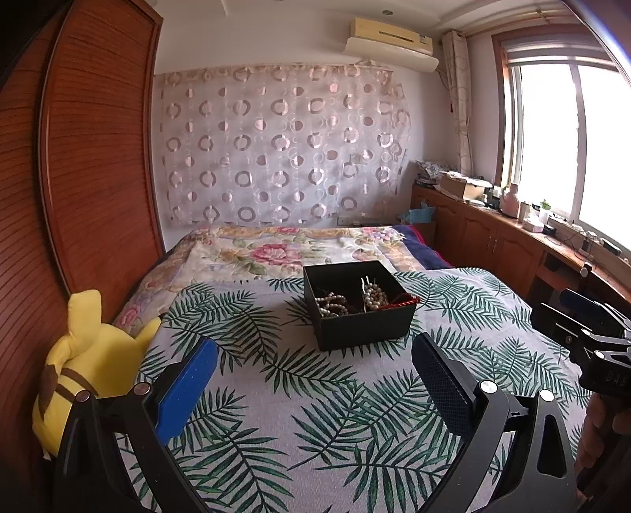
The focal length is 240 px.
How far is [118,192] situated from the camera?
73.3cm

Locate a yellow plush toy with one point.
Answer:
[85,367]

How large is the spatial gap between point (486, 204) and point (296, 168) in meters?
1.599

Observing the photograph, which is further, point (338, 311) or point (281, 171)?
point (281, 171)

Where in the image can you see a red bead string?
(404,302)

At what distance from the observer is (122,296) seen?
774 millimetres

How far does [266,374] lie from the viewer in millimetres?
261

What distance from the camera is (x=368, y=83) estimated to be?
165.4 centimetres

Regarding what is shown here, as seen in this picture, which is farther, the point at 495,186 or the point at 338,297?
the point at 495,186

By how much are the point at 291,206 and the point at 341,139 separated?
29.89 inches

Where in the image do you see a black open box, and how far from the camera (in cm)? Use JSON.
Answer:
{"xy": [365, 330], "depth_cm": 29.0}

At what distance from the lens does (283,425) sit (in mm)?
203

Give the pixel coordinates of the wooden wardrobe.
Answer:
(91, 158)

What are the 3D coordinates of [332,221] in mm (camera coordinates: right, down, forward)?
(161, -445, 2248)

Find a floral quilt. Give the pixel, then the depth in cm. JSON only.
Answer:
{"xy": [284, 249], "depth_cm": 127.7}

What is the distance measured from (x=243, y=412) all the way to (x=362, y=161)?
2.165 m

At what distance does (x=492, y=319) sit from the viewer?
33.5 cm

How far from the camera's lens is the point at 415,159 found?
2.048 m

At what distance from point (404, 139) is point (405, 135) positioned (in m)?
0.041

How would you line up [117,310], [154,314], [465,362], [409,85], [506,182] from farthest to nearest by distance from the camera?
[409,85] > [506,182] > [117,310] > [154,314] > [465,362]

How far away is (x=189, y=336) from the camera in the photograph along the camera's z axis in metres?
0.307

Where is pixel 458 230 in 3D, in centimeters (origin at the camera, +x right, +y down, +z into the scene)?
(109.4, -28.9, 159.9)
